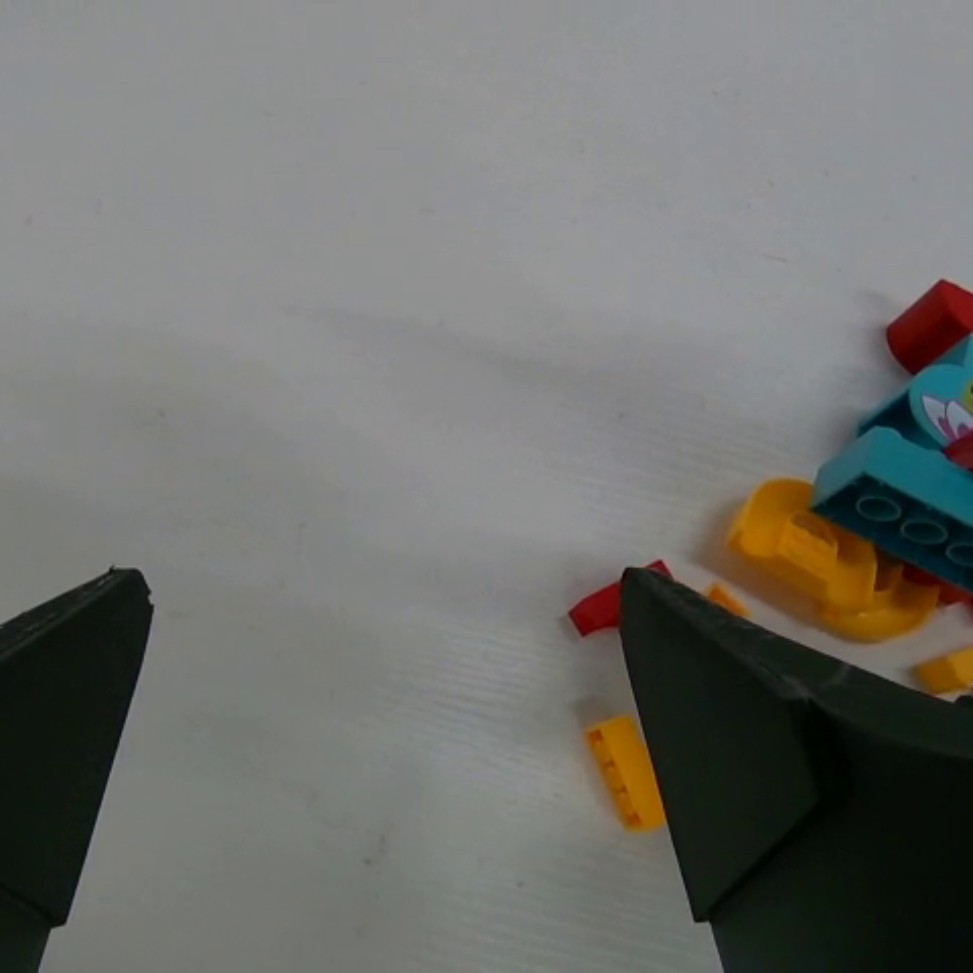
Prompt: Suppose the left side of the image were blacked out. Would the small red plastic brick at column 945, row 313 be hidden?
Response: no

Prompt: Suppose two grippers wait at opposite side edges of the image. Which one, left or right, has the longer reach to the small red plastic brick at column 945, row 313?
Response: left

